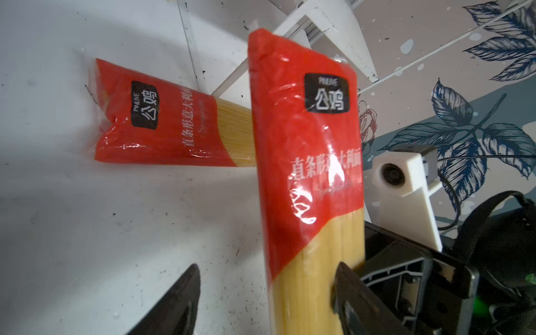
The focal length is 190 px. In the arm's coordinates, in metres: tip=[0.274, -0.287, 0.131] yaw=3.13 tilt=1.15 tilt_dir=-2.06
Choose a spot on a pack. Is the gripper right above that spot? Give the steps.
Pack: at (307, 174)
Going straight down, the gripper lands at: (169, 271)
Error right in the image: about -0.001 m
Error up in the image: about 0.040 m
Image right, in the arm's axes = (cos(yaw), sin(yaw)) = (cos(3.13), sin(3.13)) = (-1.000, 0.012)
Image up, in the arm's axes = (-sin(yaw), cos(yaw)) = (-0.012, -1.000)
Move = error right * image right + error up * image up = -0.001 * (-1.000, 0.012) + 0.040 * (-0.012, -1.000) = (0.001, -0.040) m
New position = tip + move = (0.274, -0.287) + (0.001, -0.040) = (0.275, -0.327) m
Length of the move = sqrt(0.001^2 + (-0.040)^2) = 0.040 m
Lined up (within 0.02 m)? 0.040 >= 0.02, so no
